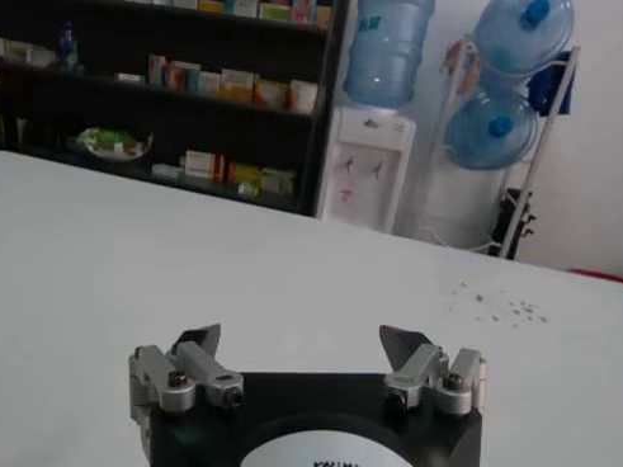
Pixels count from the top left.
Report the point-to-point distance between the spot at (604, 366) and the spot at (380, 130).
[A] 1.2 metres
[B] 0.6 metres
Answer: A
Estimate, in the real 3D scene, the distance from the spot at (312, 190) to the spot at (376, 29).
[A] 1.4 metres
[B] 0.7 metres
Answer: B
Could you figure out which of the spot at (405, 20) and the spot at (312, 190) is farther away?
[A] the spot at (312, 190)
[B] the spot at (405, 20)
Answer: A
